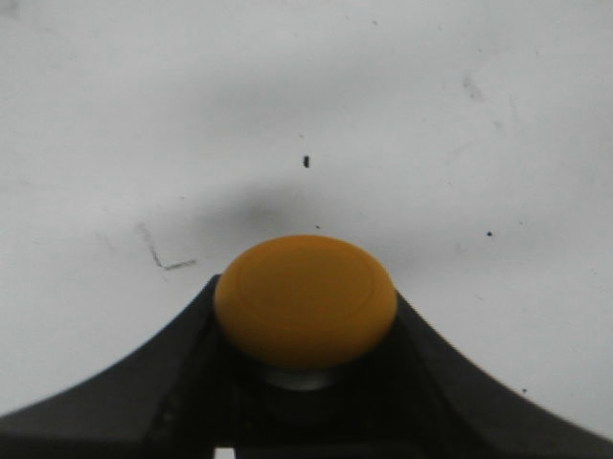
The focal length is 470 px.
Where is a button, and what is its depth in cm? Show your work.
Position in the image: (305, 301)
Opposite edges: (215, 302), (396, 302)
Apparent size = 396 - 215 = 181 px
True size: about 3.8 cm
Depth = focal length * true size / apparent size = 470 * 3.8 / 181 = 9.9 cm
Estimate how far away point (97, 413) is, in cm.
6.3
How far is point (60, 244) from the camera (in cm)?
24.4
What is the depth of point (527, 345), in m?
0.27
